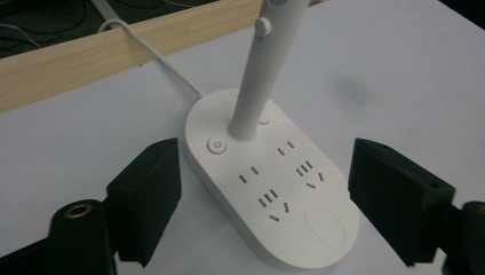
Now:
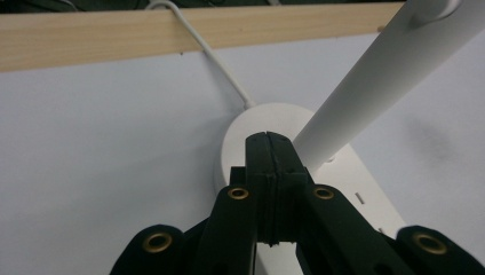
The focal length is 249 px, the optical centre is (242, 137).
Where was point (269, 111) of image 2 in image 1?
[216, 97]
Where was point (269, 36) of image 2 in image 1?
[211, 31]
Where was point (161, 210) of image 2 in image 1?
hidden
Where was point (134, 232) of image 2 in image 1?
hidden
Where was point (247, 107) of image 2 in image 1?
[200, 97]
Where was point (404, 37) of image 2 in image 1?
[259, 45]
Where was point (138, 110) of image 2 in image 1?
[118, 118]
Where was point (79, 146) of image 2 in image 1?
[81, 154]
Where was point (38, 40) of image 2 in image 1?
[17, 80]
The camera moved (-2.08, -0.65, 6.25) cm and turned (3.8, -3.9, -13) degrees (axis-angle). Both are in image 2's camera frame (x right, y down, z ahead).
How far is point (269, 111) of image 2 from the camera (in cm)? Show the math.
In image 1: (216, 97)
Lens distortion: small
Without the rotation = (216, 97) rotated by (-3.8, 3.9, 13) degrees = (241, 111)
Parallax in x = 241 − 269 = -28 px
Pixels from centre = 241 − 242 = -1 px
Depth = (focal length × move right − pixels from centre × move ahead) / parallax = (249 × (-2.08) − (-1) × 6.25) / (-28) = (-517.92 − (-6.25)) / (-28) = -511.67 / (-28) = 18.3 cm
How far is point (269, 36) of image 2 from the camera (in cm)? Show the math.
In image 1: (211, 31)
Lens distortion: small
Without the rotation = (211, 31) rotated by (-3.8, 3.9, 13) degrees = (251, 48)
Parallax in x = 251 − 269 = -18 px
Pixels from centre = 251 − 242 = 9 px
Depth = (focal length × move right − pixels from centre × move ahead) / parallax = (249 × (-2.08) − 9 × 6.25) / (-18) = (-517.92 − 56.25) / (-18) = -574.17 / (-18) = 31.9 cm
